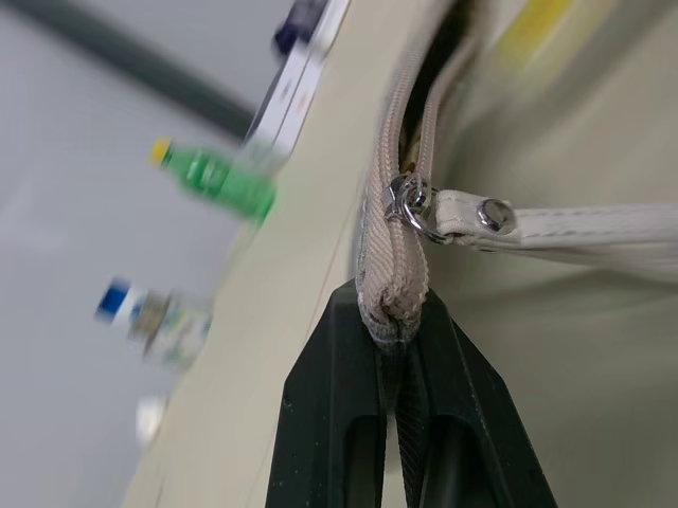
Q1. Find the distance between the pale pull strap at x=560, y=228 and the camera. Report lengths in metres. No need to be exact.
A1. about 0.07 metres

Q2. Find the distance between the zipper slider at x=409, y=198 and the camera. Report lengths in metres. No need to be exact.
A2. about 0.07 metres

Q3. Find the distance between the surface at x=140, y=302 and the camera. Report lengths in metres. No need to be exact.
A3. about 0.51 metres

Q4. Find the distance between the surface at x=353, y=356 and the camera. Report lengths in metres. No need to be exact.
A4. about 0.07 metres

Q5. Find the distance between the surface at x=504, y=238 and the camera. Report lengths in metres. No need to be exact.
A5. about 0.07 metres

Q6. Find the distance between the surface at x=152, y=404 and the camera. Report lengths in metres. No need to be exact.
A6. about 0.54 metres

